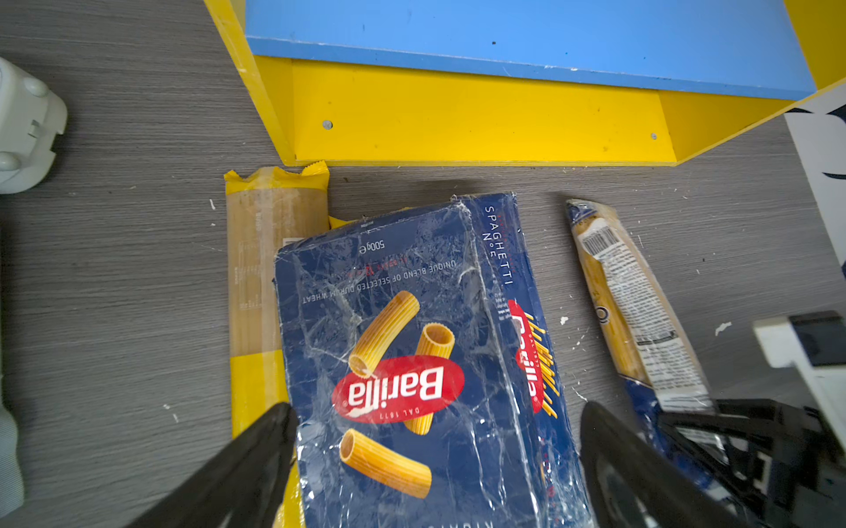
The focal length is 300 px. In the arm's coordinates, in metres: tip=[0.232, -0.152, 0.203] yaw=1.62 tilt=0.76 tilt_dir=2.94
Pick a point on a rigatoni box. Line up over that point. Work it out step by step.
Rigatoni box: pixel (412, 342)
Where the gripper would land: (394, 380)
Error right in the image ≈ 0.010 m
Error up in the image ≈ 0.023 m
Image right, in the arm's axes = (cos(yaw), sin(yaw)) = (cos(1.62), sin(1.62)) = (-0.049, 0.999)
Image up, in the arm's axes = (-sin(yaw), cos(yaw)) = (-0.999, -0.049)
Move = error right × image right + error up × image up = 0.010 × (-0.049, 0.999) + 0.023 × (-0.999, -0.049) = (-0.023, 0.009) m
New position = tip + move = (0.232, -0.152) + (-0.023, 0.009) = (0.209, -0.143) m
Distance to move = √((-0.023)² + 0.009²) = 0.025 m
Lined up already (within 0.02 m)? 0.025 ≥ 0.02, so no
